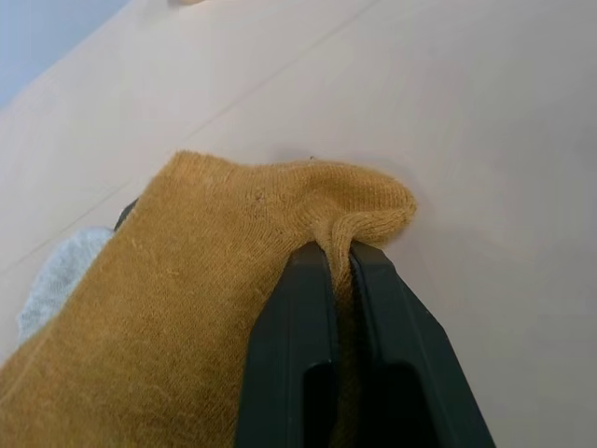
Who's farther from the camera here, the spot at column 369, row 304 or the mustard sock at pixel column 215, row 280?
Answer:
the mustard sock at pixel column 215, row 280
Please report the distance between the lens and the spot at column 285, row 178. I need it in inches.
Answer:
~4in
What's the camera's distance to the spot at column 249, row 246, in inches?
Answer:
~4in
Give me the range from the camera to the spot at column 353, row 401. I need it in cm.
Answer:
~7cm
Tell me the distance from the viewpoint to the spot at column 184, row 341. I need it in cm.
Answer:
~9cm
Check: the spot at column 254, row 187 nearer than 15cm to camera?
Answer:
yep
